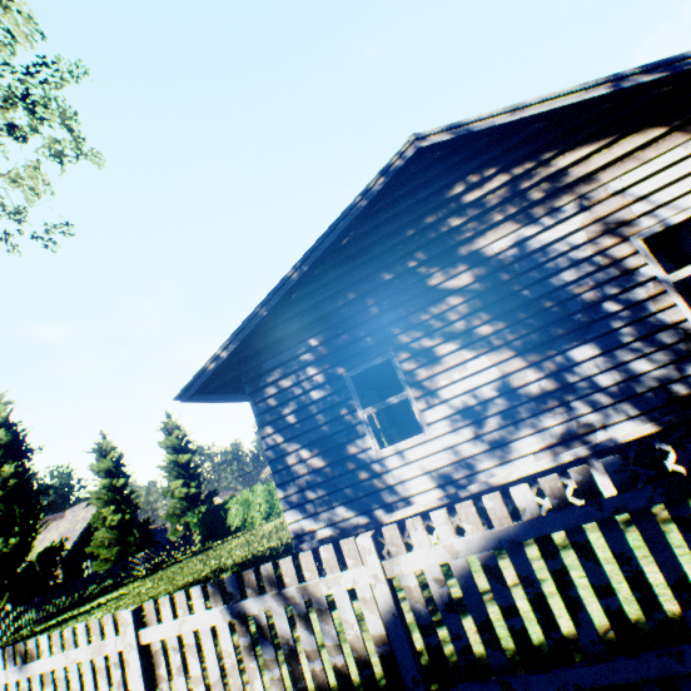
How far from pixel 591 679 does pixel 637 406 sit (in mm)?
4467

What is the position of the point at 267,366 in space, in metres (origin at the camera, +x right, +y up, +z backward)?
(-1.60, -0.40, -8.10)

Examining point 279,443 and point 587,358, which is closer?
point 587,358

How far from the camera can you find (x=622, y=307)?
6063 millimetres

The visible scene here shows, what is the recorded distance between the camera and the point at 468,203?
705 centimetres

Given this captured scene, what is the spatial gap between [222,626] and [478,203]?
6884mm

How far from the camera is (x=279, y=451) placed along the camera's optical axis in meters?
7.77

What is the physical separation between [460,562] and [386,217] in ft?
20.2

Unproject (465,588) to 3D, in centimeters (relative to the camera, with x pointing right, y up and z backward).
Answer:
(79, -162, -280)

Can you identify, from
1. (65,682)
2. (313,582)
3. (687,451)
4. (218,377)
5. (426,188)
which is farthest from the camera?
(218,377)

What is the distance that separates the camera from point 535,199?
6668 mm

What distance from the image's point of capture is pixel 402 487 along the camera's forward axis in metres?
6.88

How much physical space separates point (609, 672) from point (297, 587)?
2022mm

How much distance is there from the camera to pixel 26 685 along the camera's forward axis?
4148 mm

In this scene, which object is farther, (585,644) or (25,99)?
(25,99)

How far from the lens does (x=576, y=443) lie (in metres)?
6.08

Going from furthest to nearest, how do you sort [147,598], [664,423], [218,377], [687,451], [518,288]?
[147,598] > [218,377] > [518,288] > [664,423] > [687,451]

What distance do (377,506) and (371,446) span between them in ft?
3.25

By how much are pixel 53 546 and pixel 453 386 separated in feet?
96.9

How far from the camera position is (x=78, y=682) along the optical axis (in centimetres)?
391

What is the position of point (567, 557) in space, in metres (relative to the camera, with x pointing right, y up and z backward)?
(2.60, -2.48, -4.93)

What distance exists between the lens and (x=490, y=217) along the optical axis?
6895 mm
